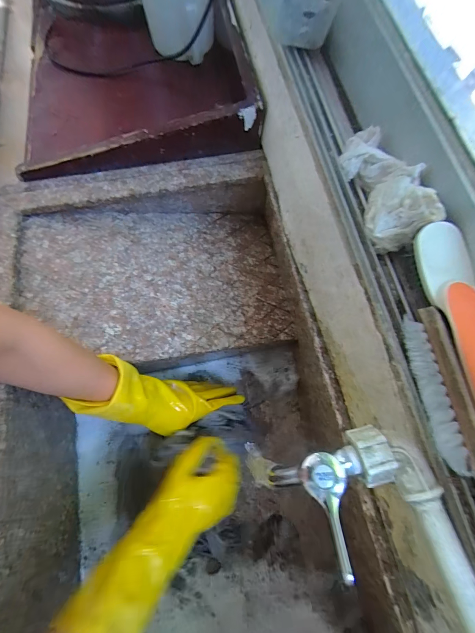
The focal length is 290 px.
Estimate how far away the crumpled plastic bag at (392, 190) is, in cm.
27.7
